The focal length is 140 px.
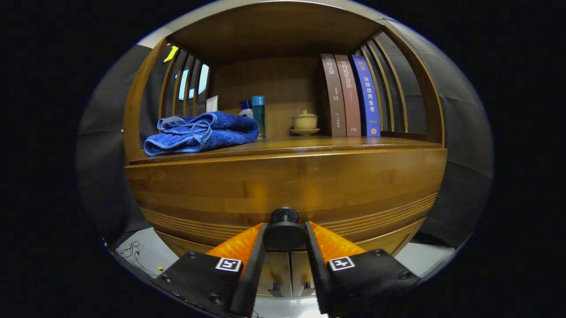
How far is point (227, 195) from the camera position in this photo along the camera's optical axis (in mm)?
140

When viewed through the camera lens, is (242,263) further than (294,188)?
No

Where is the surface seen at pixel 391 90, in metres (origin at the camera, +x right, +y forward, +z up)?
(0.260, 0.241, 0.213)

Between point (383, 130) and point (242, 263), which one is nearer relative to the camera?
point (242, 263)

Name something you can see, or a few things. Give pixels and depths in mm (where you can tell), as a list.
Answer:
- closed drawer [283, 190]: 137 mm
- worktop [309, 143]

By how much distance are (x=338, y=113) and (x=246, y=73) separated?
1.227 feet

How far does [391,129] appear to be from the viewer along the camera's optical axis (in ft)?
0.908

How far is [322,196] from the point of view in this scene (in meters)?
0.140

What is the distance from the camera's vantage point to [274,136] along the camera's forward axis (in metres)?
0.465

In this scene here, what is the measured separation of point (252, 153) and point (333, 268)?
127 millimetres

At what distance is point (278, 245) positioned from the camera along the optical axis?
11.9 cm

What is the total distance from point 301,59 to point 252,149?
20.04 inches

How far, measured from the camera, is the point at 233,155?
0.453 feet

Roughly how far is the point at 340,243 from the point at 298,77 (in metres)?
0.533

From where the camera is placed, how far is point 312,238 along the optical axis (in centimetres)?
10.4

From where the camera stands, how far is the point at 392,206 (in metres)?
0.145

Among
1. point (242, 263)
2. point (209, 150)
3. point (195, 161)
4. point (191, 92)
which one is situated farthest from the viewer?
point (191, 92)

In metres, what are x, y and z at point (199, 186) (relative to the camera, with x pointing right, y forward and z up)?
(-0.096, 0.137, -0.027)
